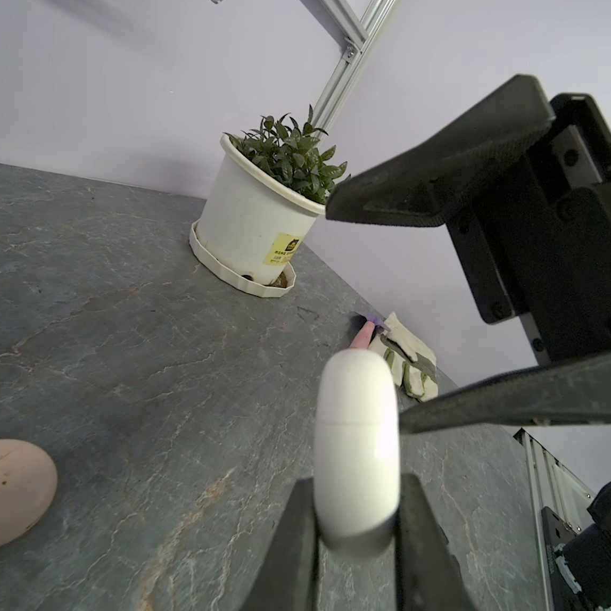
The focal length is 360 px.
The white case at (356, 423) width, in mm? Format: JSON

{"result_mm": 20}

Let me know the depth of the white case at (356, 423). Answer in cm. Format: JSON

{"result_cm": 8.1}

